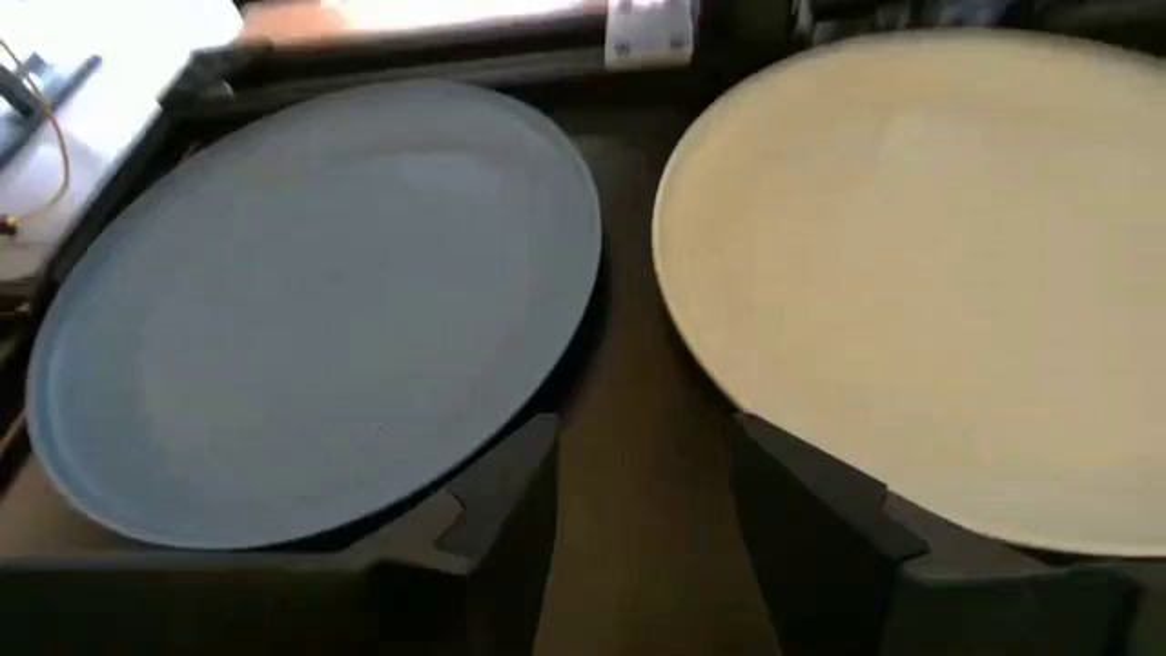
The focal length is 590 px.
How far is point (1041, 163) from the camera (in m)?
0.261
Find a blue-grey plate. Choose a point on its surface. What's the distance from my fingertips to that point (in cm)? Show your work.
Where the fingertips would meet: pixel (643, 437), depth: about 11.0 cm
Blue-grey plate: pixel (314, 317), depth: about 27.6 cm
Forward = object depth - fingertip depth = 27.6 - 11.0 = 16.6 cm
Right of the fingertips: about -13.9 cm
Down from the fingertips: about -2.7 cm
Total distance = sqrt(forward^2 + right^2 + down^2) = sqrt(16.6^2 + (-13.9)^2 + (-2.7)^2) = 21.8 cm
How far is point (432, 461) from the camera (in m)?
0.222
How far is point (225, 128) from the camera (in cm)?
37.4
